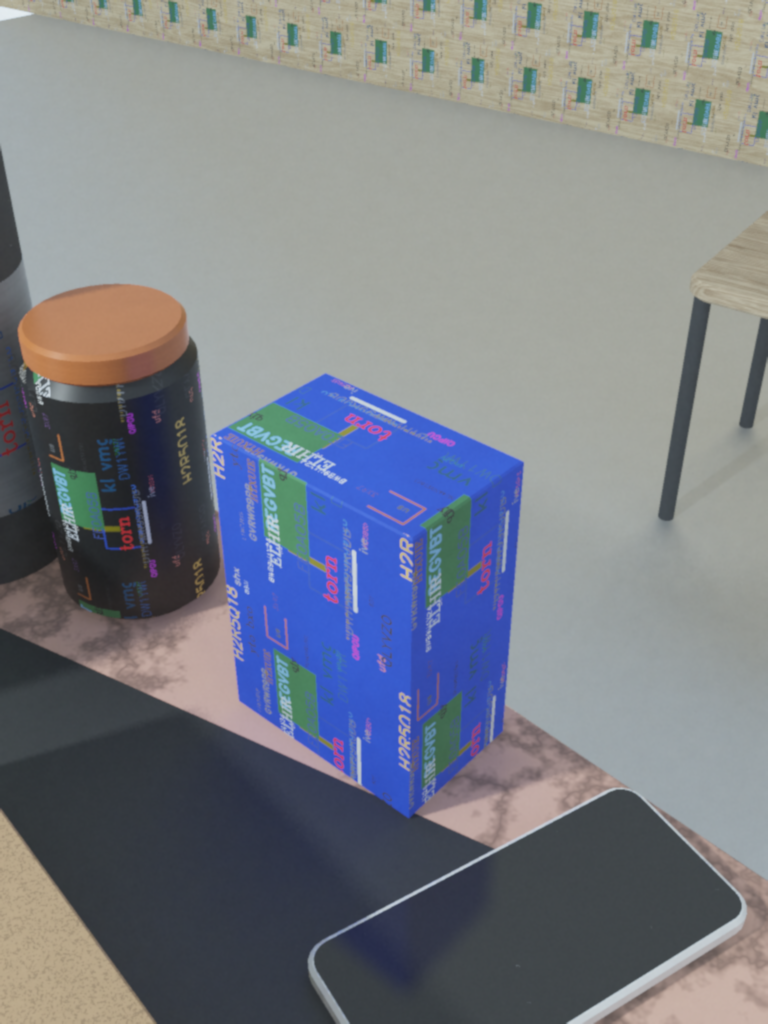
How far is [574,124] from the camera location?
3.854m

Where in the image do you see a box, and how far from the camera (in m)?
(369, 583), 0.419 m

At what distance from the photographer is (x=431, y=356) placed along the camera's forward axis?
2.601 meters

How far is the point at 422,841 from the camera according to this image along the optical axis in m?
0.466

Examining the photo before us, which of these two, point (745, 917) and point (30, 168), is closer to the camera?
point (745, 917)

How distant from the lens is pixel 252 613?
485 millimetres

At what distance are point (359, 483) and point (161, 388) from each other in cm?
13.0

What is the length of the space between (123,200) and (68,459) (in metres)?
3.024

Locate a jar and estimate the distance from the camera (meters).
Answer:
(121,447), 0.510 meters

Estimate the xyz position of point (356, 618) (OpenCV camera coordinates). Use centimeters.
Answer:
(-1.0, 3.9, 43.5)

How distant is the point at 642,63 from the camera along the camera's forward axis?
142.56 inches

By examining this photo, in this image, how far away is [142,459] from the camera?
0.517 metres

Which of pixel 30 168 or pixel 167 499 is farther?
pixel 30 168

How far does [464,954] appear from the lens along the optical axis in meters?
0.417

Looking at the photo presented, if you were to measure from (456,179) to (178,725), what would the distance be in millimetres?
3161

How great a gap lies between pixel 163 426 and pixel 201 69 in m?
4.252

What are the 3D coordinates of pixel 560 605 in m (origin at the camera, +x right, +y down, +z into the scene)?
(0.288, 0.152, 1.920)

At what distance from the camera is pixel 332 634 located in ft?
1.479
